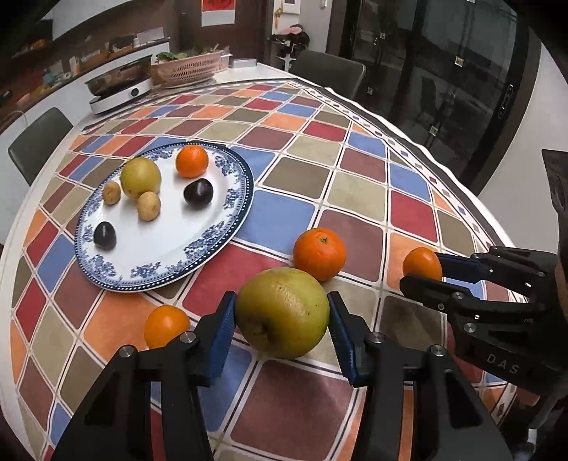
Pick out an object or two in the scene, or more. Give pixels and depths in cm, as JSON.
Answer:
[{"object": "blue-patterned plate", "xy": [227, 227], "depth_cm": 18.4}, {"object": "loose orange", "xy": [166, 326], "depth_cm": 11.9}, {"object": "table", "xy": [358, 199], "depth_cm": 23.8}, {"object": "large yellow-green pear", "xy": [283, 312], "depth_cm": 9.2}]

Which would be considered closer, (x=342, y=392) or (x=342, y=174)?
(x=342, y=392)

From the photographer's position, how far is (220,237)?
176 mm

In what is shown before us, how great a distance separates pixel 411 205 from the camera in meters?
0.24

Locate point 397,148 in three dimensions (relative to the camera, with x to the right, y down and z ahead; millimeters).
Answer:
(215, -172, 337)

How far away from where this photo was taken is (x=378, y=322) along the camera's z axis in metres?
0.15

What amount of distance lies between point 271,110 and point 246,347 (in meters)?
0.42

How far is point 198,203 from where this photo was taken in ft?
0.64

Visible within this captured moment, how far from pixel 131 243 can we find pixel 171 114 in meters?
0.36

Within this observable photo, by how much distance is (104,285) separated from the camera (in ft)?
0.46

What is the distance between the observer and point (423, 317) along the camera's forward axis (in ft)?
0.51

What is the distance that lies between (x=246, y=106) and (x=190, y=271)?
15.26 inches

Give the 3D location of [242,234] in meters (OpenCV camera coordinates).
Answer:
(-0.036, -0.006, 0.196)

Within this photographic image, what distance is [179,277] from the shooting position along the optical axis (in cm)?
15.2

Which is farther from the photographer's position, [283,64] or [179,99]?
[283,64]

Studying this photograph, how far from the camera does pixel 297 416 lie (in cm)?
11.1

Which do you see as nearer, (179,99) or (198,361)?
(198,361)

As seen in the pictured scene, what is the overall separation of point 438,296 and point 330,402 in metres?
0.10
